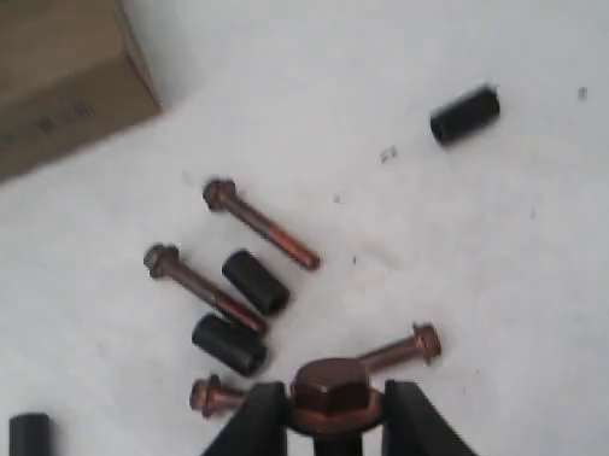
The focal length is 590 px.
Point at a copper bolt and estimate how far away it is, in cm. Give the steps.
Location: (221, 196)
Edges: (208, 183), (304, 268)
Span in pixels = sqrt((304 - 208)**2 + (268 - 183)**2) = 128 px
Physical span ~ 6.9 cm
Distance = focal length * physical span / span in pixels = 590 * 6.9 / 128 = 31.8 cm
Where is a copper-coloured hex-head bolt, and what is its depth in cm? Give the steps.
Location: (212, 397)
Edges: (204, 417), (223, 385)
Span in pixels = sqrt((223 - 204)**2 + (417 - 385)**2) = 37 px
Physical span ~ 1.6 cm
Distance = focal length * physical span / span in pixels = 590 * 1.6 / 37 = 25.5 cm
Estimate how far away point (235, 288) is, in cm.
30.9
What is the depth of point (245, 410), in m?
0.10
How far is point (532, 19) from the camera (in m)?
0.34
